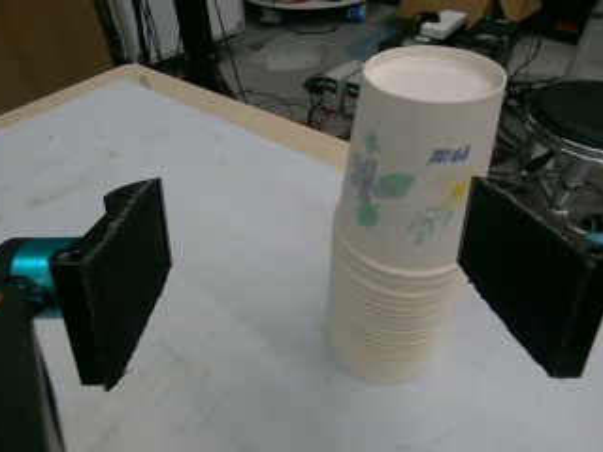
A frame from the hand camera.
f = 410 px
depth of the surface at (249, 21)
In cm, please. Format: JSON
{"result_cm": 276.1}

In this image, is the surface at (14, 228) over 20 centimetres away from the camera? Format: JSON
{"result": true}

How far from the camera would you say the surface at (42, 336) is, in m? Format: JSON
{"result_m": 0.288}

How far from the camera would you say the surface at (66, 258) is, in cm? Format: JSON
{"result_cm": 7.0}

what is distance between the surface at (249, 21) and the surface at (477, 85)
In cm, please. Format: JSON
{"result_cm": 295.6}

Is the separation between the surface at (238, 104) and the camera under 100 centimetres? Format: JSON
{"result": true}

